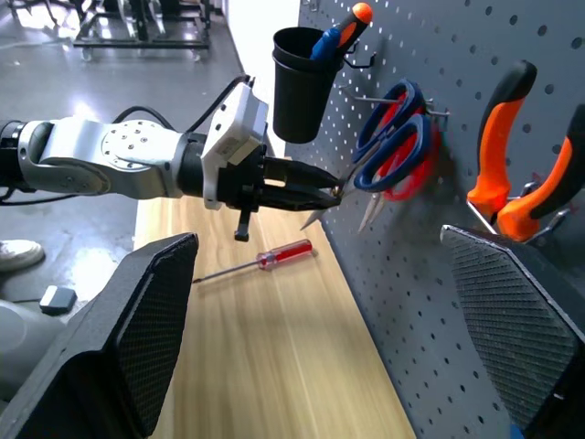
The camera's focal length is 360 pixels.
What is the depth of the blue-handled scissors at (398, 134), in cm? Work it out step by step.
Real size ≈ 8.5 cm
Endpoints: (370, 191), (420, 91)
Size in pixels = √((420 - 370)² + (191 - 91)²) = 112 px
Distance from the camera = focal length · real size / size in pixels = 360 · 8.5 / 112 = 27.3 cm
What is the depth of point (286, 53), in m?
0.379
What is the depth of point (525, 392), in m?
0.070
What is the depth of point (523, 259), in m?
0.074
